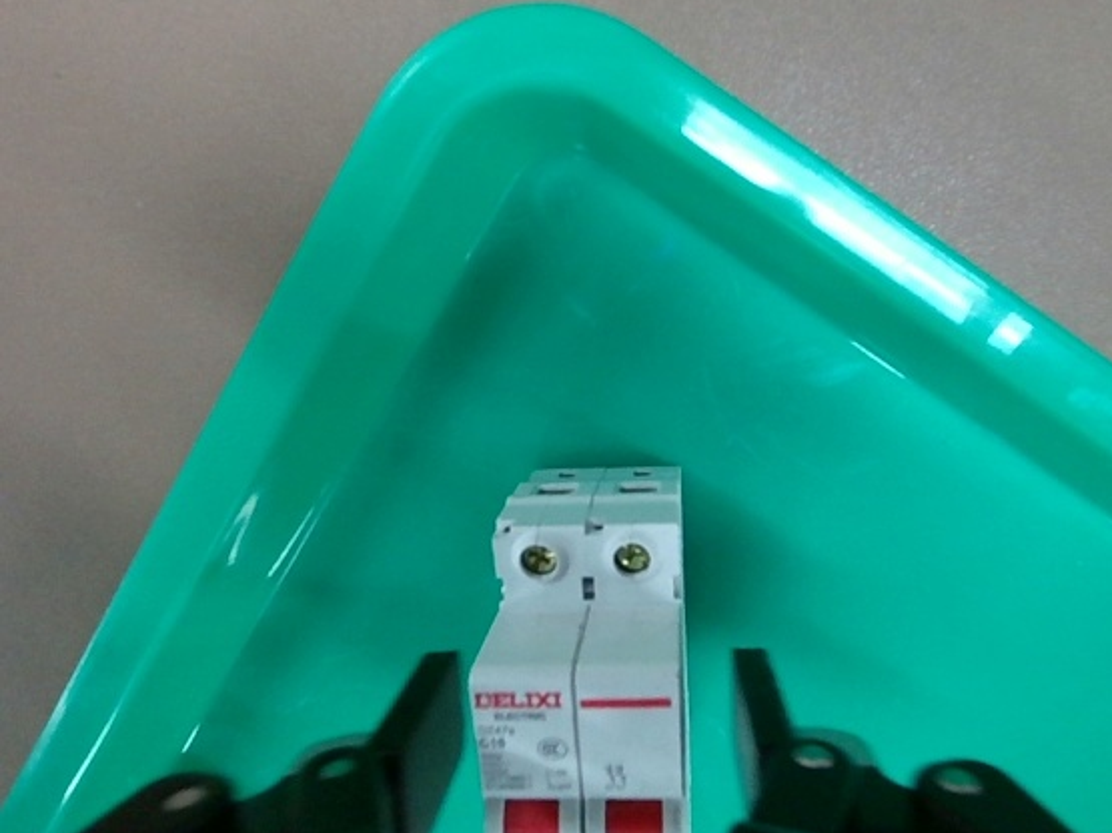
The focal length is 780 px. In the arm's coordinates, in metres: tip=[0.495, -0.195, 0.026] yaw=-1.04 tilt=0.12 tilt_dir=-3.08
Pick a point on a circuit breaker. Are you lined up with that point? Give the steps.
Circuit breaker: pixel (586, 689)
Where the gripper would land: (594, 685)
Gap right in the image ≈ 0.002 m
Gap up in the image ≈ 0.017 m
Image right, in the arm's axes = (cos(yaw), sin(yaw)) = (cos(-1.04), sin(-1.04)) = (0.506, -0.862)
Image up, in the arm's axes = (-sin(yaw), cos(yaw)) = (0.862, 0.506)
Move = gap right × image right + gap up × image up = 0.002 × (0.506, -0.862) + 0.017 × (0.862, 0.506) = (0.016, 0.007) m
New position = tip + move = (0.495, -0.195) + (0.016, 0.007) = (0.511, -0.188) m
Distance to move = √(0.016² + 0.007²) = 0.017 m
Lined up (within 0.02 m)? 0.017 < 0.02, so yes
